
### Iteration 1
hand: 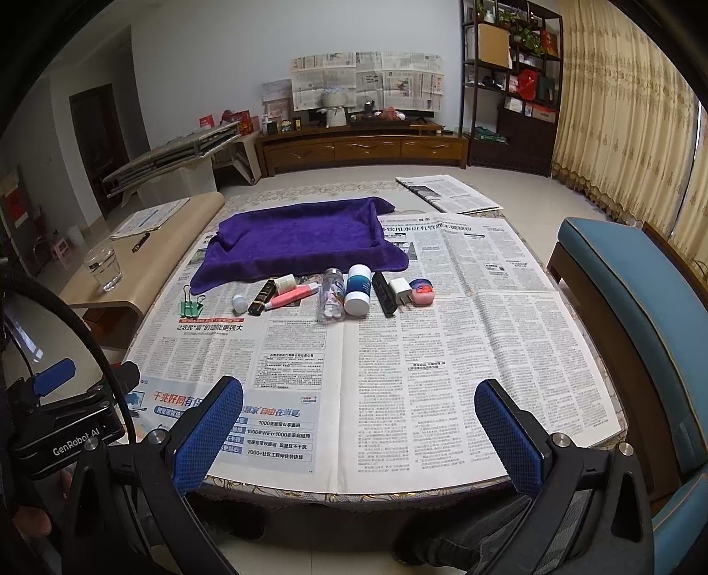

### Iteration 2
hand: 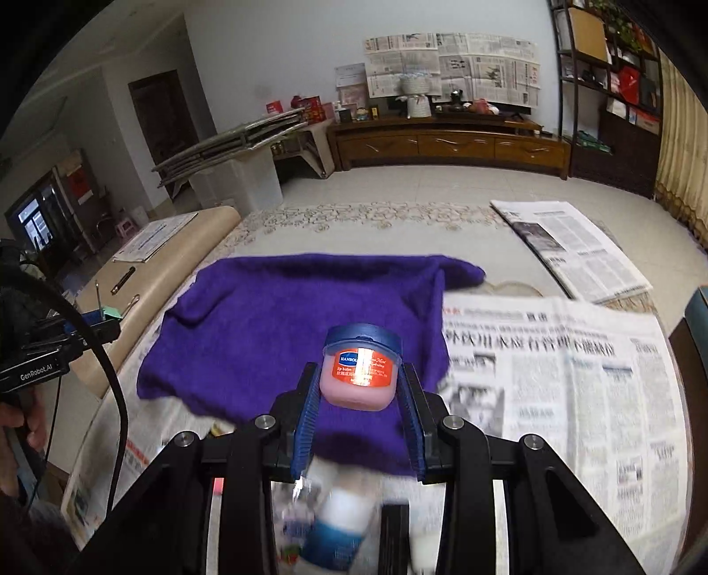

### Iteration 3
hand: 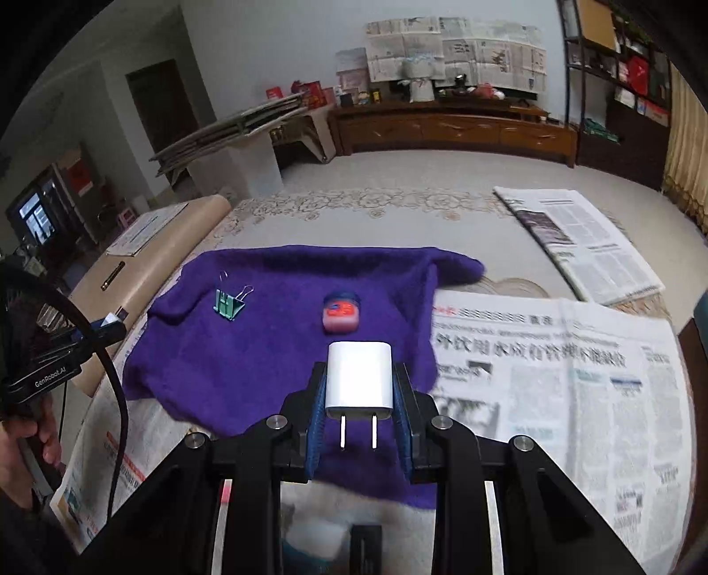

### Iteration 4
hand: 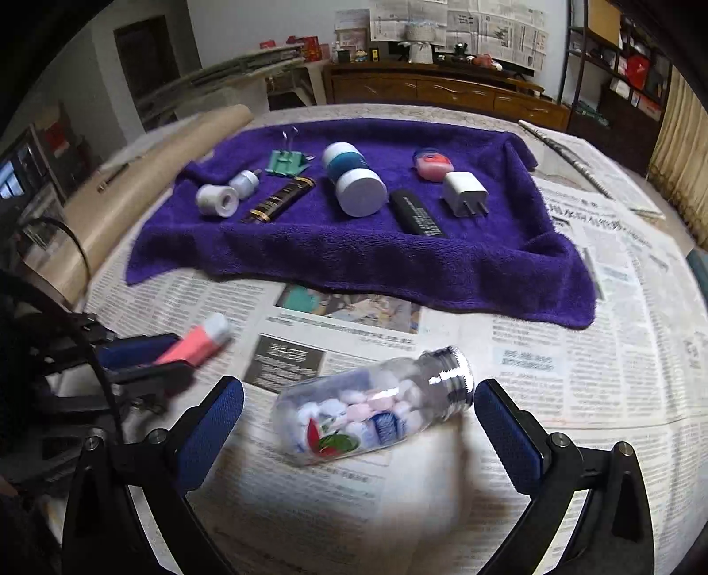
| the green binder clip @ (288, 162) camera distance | 24.7 cm |
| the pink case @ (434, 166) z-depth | 21.5 cm |
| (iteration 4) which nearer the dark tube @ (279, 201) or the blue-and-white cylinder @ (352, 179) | the blue-and-white cylinder |
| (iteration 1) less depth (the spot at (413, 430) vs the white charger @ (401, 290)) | the spot at (413, 430) |
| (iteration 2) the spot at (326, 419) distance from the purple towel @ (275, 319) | 16.0 cm |
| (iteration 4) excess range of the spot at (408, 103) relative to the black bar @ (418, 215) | 136.9 cm |
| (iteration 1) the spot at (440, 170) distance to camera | 204.1 cm |
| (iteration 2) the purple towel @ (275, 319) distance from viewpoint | 31.5 cm |
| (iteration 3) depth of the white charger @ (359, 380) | 10.1 cm |
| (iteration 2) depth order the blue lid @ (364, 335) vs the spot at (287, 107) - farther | the spot at (287, 107) |
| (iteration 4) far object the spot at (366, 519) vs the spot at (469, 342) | the spot at (469, 342) |
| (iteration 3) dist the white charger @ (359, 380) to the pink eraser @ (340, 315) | 14.6 cm |
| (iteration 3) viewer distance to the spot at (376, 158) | 173.5 cm |
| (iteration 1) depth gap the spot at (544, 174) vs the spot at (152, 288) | 170.4 cm |
